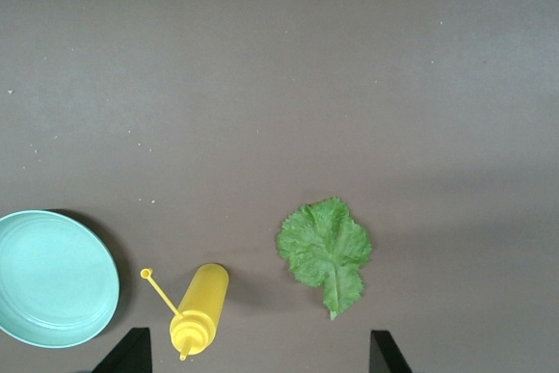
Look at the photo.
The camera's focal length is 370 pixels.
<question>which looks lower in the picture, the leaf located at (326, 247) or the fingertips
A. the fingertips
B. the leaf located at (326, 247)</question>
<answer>A.</answer>
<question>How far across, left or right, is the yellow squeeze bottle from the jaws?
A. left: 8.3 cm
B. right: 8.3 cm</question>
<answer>A.</answer>
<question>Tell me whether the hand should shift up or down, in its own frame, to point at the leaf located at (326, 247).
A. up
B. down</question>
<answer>B.</answer>
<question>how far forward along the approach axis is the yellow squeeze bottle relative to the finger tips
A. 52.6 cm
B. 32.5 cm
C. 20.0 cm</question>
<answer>C.</answer>
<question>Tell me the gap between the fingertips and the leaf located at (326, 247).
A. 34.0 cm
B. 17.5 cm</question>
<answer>A.</answer>
